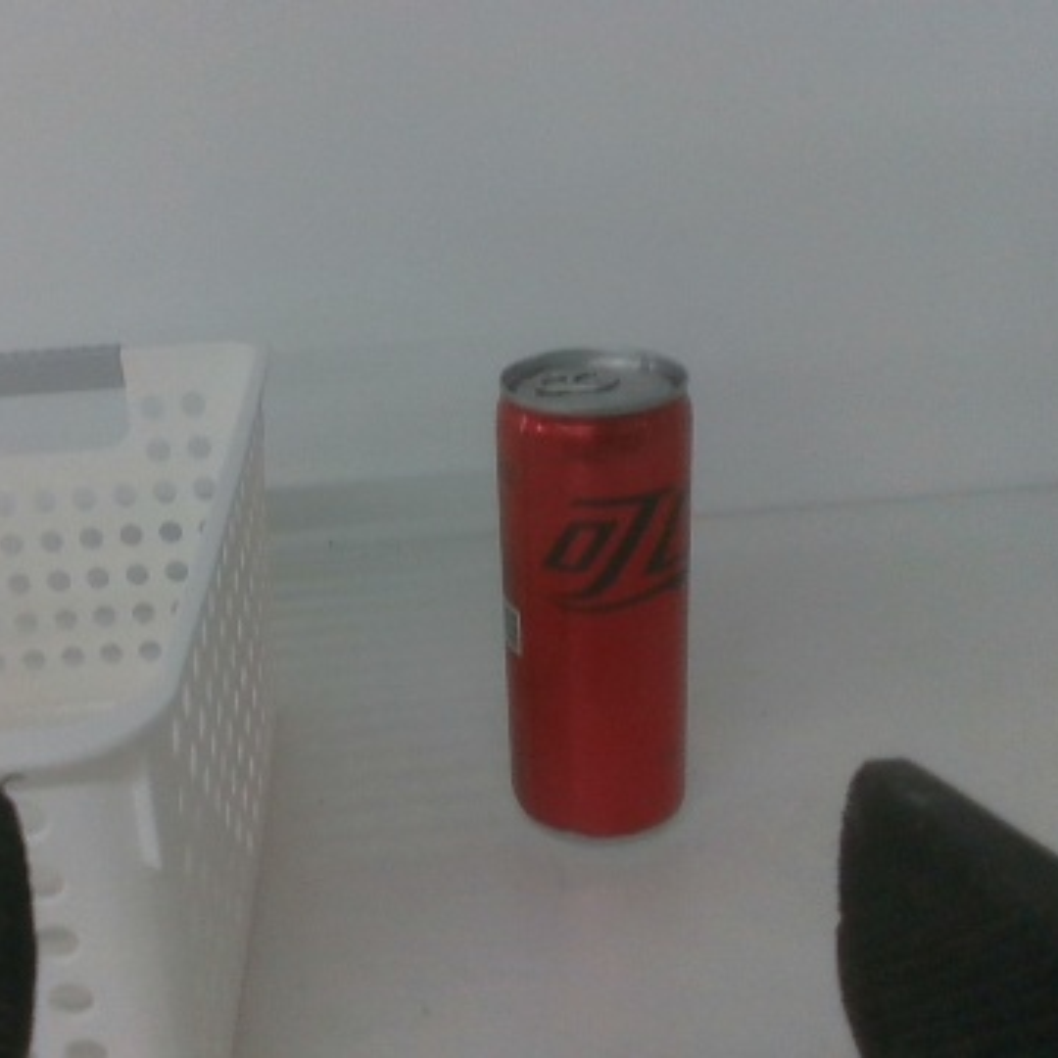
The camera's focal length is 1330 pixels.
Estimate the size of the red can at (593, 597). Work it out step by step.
Actual size ≈ 14.9 cm
Edges: (593, 351), (593, 836)
Size in the image = 836 - 351 = 485 px
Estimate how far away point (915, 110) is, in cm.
55.9
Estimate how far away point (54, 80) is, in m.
0.552
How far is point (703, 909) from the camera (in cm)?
39.2
